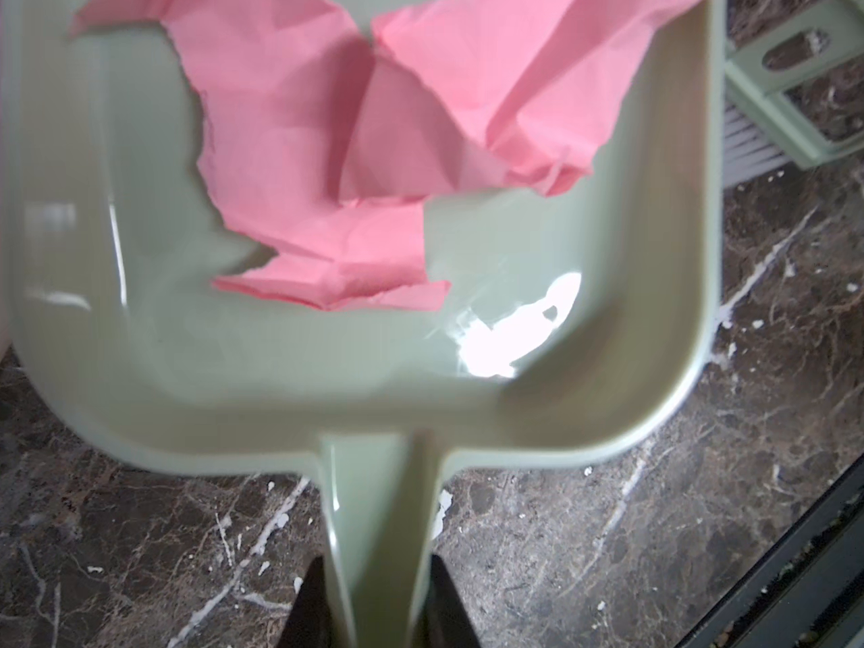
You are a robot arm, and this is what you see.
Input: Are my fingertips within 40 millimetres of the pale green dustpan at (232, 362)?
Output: No
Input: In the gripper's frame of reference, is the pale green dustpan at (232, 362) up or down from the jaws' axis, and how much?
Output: 39 millimetres up
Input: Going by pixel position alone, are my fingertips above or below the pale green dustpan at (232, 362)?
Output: Below
